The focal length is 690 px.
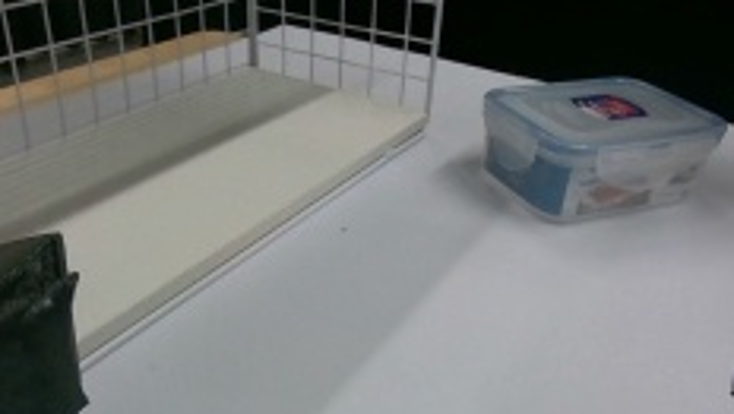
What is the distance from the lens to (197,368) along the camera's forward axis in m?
0.266

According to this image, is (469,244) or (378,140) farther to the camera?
(378,140)

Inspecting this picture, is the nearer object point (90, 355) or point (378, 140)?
point (90, 355)

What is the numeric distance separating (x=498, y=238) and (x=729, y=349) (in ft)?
0.394

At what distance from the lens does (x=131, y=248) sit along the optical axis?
311 mm

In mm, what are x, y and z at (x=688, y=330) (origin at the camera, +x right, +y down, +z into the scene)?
(144, 56, 311)

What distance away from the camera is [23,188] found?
13.84 inches

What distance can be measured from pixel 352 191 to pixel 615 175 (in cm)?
14.6

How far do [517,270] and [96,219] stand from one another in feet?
0.682

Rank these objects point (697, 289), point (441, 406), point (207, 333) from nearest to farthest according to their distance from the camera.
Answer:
1. point (441, 406)
2. point (207, 333)
3. point (697, 289)

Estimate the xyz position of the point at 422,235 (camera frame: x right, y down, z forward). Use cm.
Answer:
(2.9, 1.6, 36.8)

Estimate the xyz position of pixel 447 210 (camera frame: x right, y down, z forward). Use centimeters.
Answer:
(4.6, 0.2, 39.3)

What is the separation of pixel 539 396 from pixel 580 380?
0.021m

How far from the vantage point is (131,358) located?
0.873 ft

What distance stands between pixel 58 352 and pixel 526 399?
21.2cm

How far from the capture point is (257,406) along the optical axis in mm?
250

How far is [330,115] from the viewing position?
1.542 ft

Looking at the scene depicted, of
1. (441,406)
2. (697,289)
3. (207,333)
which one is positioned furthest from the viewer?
(697,289)

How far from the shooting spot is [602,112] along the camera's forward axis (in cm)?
40.2

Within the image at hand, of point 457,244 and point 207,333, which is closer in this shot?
point 207,333

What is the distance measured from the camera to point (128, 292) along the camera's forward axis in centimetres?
28.3

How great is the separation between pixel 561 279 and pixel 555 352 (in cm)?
5.7

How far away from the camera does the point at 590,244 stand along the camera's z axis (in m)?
0.372
